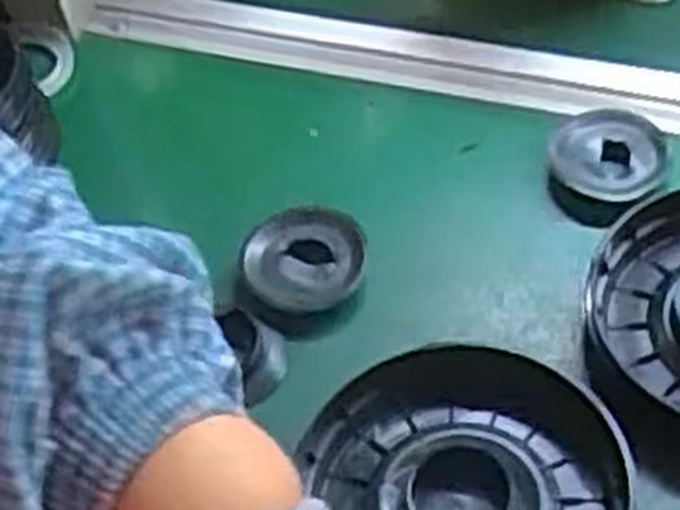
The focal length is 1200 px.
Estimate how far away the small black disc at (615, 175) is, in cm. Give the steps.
Endpoints: (546, 166), (669, 166)
Real size ≈ 6.2 cm
Size in pixels = 669 − 546 = 123 px
Depth = focal length × real size / size in pixels = 1200 × 6.2 / 123 = 60.5 cm
